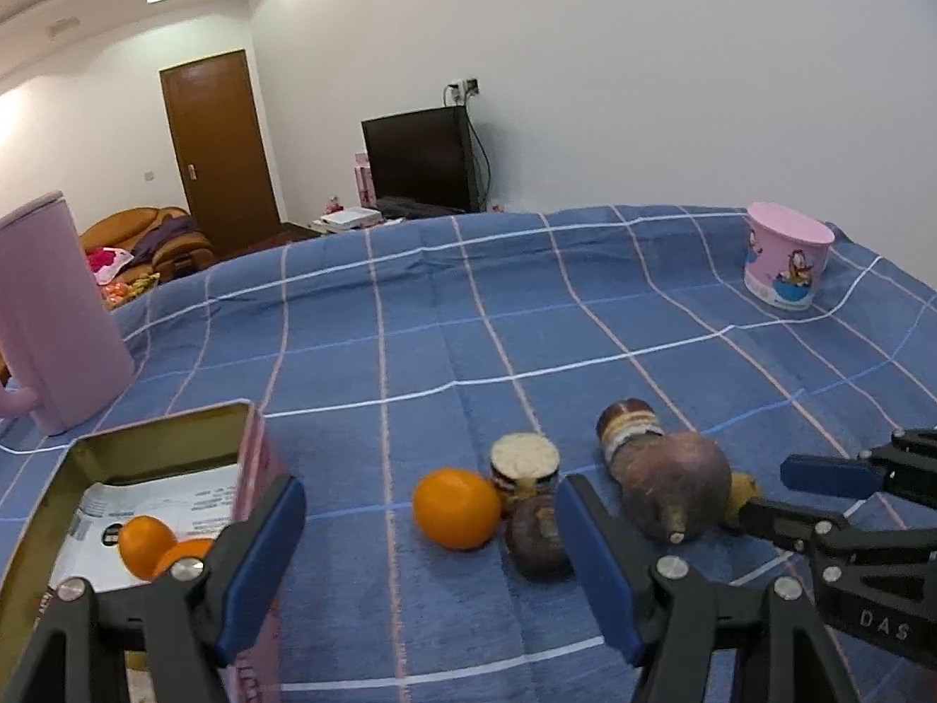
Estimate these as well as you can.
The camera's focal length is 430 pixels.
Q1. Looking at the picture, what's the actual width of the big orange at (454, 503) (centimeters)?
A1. roughly 3.8 cm

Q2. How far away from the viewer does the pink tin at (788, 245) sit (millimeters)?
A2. The camera is 284 mm from the pink tin at (788, 245).

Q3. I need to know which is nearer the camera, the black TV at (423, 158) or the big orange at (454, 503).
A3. Looks like the big orange.

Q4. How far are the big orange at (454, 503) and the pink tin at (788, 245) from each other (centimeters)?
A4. Close to 38.1 cm.

